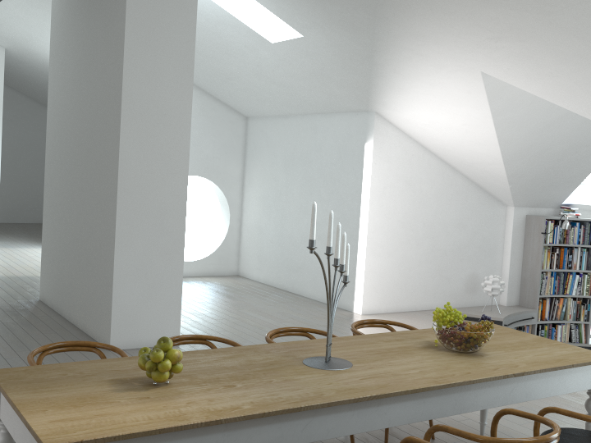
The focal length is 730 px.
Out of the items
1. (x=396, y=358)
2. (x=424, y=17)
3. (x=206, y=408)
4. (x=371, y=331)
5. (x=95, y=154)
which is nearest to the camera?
(x=206, y=408)

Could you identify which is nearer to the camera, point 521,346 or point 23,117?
point 521,346

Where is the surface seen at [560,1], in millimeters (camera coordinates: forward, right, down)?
(5322, 1961, -1633)

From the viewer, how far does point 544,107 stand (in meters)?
7.93

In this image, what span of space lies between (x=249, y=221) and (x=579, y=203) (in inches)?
202

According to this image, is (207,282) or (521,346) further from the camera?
(207,282)

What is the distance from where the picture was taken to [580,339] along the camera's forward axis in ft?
35.6

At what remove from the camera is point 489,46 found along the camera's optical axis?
6.40 meters

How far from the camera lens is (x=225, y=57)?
962 cm

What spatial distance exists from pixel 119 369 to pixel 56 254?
212 inches

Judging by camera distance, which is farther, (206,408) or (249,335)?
(249,335)

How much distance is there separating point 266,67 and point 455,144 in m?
2.61

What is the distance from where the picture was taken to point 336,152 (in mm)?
9870

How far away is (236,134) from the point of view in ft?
39.1

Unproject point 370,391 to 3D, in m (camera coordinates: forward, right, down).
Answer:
(3.38, 0.35, 0.79)

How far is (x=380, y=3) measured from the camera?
649 cm

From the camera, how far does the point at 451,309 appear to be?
4308mm

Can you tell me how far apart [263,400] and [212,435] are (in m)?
0.31

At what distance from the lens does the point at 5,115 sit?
18.5 meters

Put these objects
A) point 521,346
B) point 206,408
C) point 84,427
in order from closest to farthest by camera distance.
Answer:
point 84,427 < point 206,408 < point 521,346

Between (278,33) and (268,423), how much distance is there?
19.9 feet

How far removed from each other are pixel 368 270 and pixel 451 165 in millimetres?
1939

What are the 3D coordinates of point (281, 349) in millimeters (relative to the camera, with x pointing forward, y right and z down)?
(4074, -75, 717)
